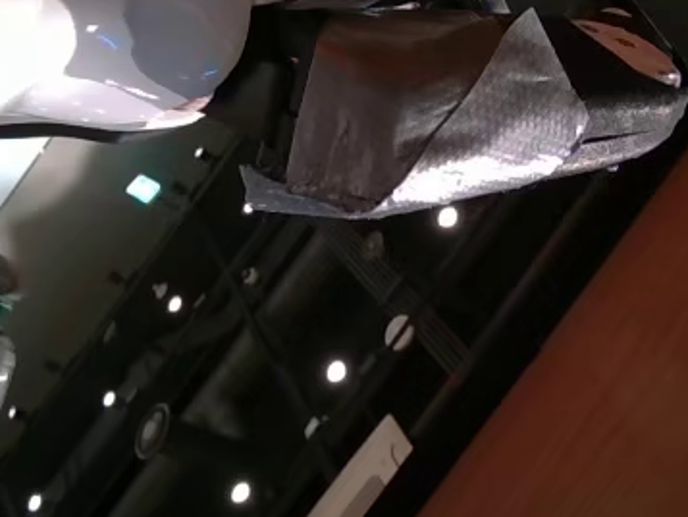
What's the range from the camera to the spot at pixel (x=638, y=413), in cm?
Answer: 63cm.
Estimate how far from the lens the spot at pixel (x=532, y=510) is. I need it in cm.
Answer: 67cm.
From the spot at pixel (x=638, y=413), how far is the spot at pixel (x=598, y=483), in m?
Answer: 0.07m.
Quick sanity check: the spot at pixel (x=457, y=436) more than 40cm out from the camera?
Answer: Yes.
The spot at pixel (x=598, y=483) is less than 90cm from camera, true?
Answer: Yes.
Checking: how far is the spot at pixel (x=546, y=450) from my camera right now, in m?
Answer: 0.69m.
